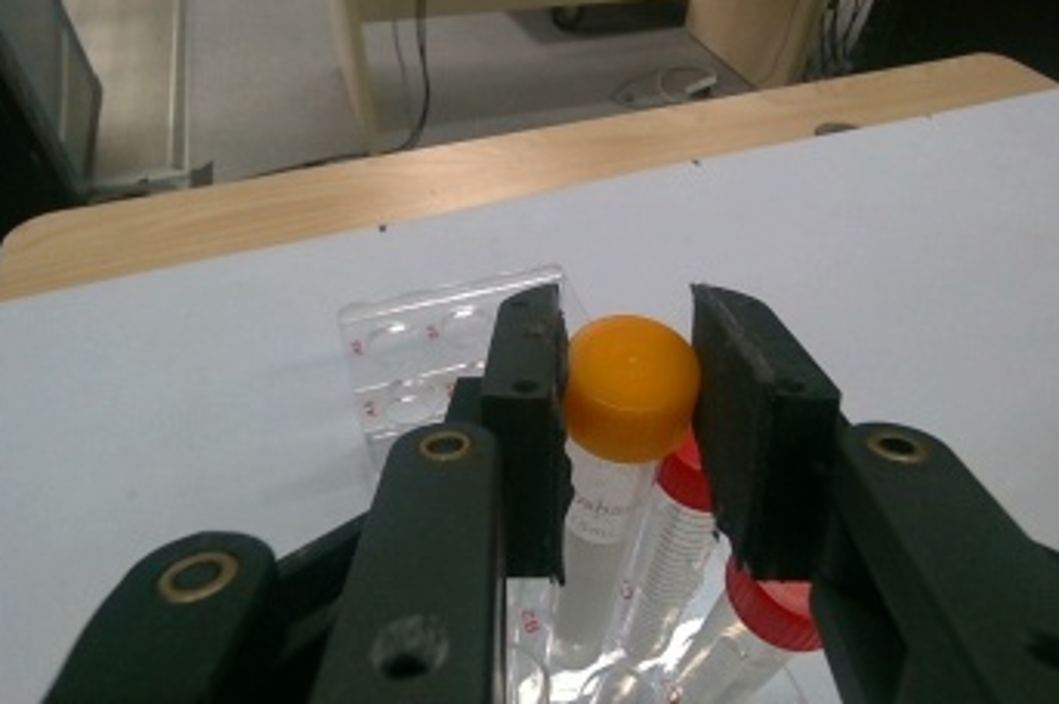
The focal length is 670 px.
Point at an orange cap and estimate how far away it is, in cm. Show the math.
Pixel: (634, 368)
Edge pixels: (626, 462), (638, 317)
Apparent span = √((638 - 626)² + (462 - 317)²) = 145 px
Physical span ≈ 2.3 cm
Depth = focal length × physical span / apparent span = 670 × 2.3 / 145 = 10.6 cm
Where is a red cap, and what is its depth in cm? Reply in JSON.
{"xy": [770, 603], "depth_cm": 9.6}
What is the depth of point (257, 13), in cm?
222.8
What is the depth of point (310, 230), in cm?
39.2
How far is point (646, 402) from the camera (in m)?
0.10
